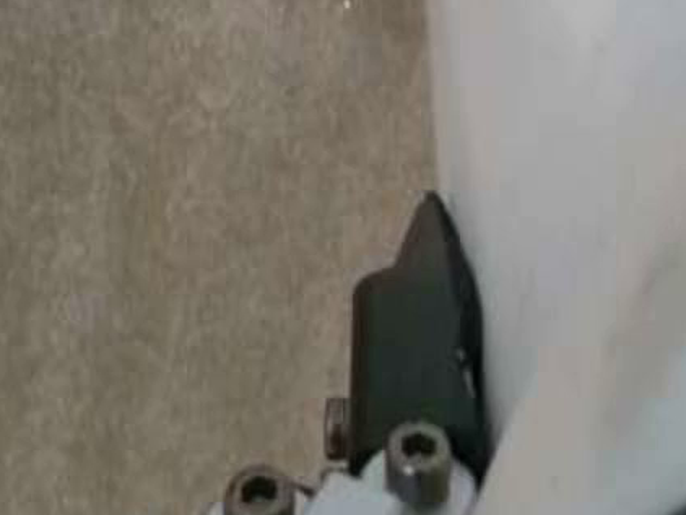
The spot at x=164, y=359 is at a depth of 419 mm.
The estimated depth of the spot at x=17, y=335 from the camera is 377 mm.
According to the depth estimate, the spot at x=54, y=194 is 390 mm from the camera.
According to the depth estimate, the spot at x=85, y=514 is 393 mm from the camera.
